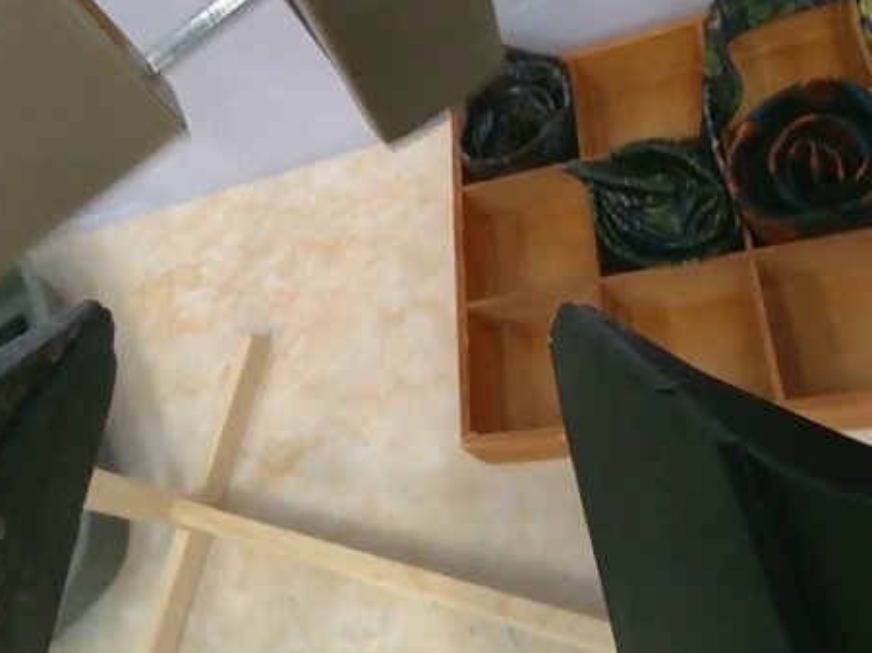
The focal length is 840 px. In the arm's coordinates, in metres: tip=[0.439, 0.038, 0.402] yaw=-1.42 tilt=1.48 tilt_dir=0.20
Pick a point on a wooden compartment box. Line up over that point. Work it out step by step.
Wooden compartment box: at (797, 319)
Going straight down, the gripper lands at: (698, 611)
Error right in the picture ~ 0.087 m
Error up in the picture ~ 0.141 m
Picture right, in the arm's axes = (cos(yaw), sin(yaw)) = (cos(-1.42), sin(-1.42)) = (0.150, -0.989)
Picture up, in the arm's axes = (-sin(yaw), cos(yaw)) = (0.989, 0.150)
Move = error right * picture right + error up * picture up = 0.087 * (0.150, -0.989) + 0.141 * (0.989, 0.150) = (0.152, -0.065) m
New position = tip + move = (0.439, 0.038) + (0.152, -0.065) = (0.591, -0.027) m
Length of the move = sqrt(0.152**2 + (-0.065)**2) = 0.165 m
Lined up before the move (within 0.02 m)? 0.165 >= 0.02, so no
